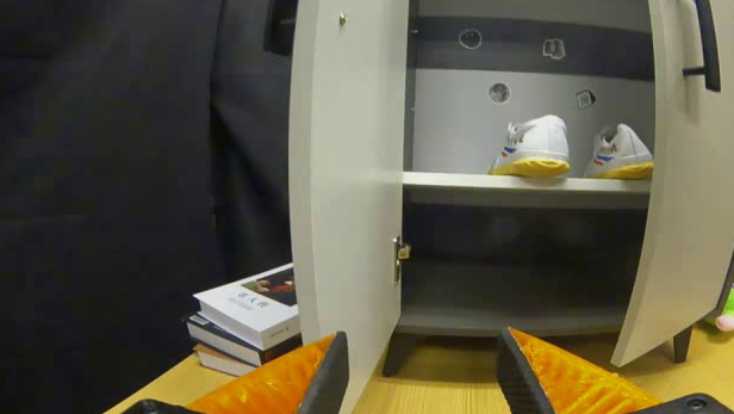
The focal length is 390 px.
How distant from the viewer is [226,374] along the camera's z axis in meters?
0.53

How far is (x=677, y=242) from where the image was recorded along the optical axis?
11.28 inches

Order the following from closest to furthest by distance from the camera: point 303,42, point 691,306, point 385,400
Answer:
point 303,42, point 691,306, point 385,400

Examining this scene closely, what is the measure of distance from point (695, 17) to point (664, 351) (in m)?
0.58

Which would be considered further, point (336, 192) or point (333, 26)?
point (336, 192)

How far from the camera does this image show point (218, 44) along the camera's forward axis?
0.89 metres

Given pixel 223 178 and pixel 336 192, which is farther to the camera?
pixel 223 178

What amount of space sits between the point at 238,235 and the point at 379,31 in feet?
2.73

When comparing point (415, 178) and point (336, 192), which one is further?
point (415, 178)

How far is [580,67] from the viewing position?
0.58 m

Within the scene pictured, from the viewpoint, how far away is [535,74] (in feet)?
2.00

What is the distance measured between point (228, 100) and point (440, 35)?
0.58 metres

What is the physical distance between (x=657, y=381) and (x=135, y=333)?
1045mm

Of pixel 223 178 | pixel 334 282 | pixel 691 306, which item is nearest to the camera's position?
pixel 334 282

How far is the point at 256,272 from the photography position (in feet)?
3.34

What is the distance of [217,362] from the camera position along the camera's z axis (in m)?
0.52

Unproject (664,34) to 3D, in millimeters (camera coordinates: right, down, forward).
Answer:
(261, -173, 229)

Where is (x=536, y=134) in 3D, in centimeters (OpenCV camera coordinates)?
(18.9, -9.1, 38.8)

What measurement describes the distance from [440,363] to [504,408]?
14.4cm

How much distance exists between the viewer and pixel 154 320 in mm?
801

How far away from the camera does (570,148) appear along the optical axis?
2.071 feet

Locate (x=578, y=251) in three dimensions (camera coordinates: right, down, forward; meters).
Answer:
(0.408, 0.107, 0.659)

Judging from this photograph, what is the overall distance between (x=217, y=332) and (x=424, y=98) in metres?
0.58
